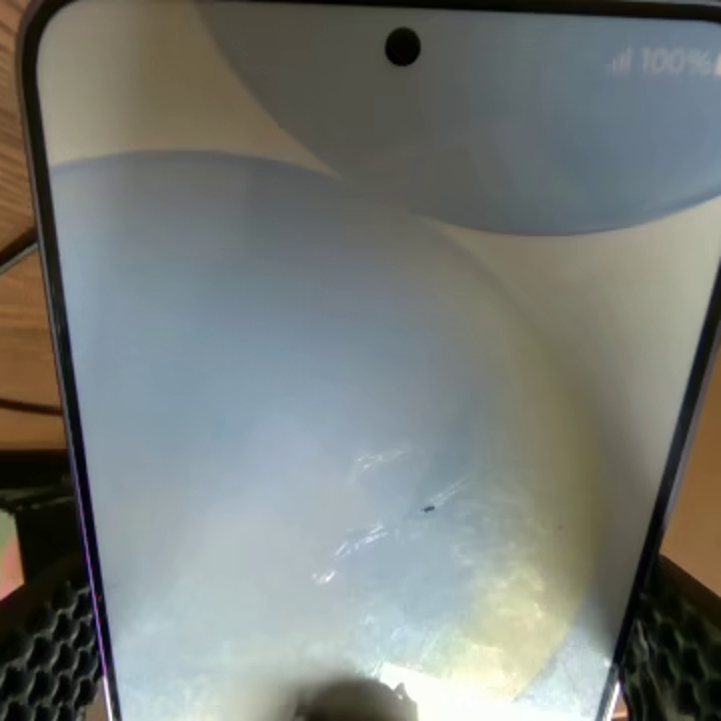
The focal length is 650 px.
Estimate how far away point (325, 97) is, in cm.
6.6
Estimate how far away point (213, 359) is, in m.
0.079
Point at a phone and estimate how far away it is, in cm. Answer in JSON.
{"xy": [393, 203], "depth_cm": 6.9}
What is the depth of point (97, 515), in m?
0.087
